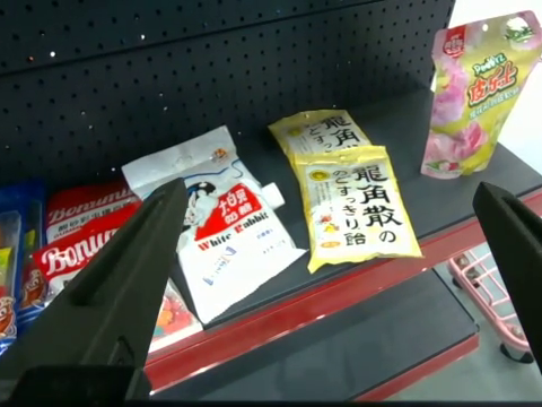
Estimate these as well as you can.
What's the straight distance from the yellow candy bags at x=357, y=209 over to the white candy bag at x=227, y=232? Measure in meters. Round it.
Around 0.16 meters, point to point.
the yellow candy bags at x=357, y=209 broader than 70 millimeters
yes
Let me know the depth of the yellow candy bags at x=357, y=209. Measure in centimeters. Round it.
About 45 centimeters from the camera.
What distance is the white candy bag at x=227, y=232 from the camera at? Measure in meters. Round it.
Approximately 0.41 meters.
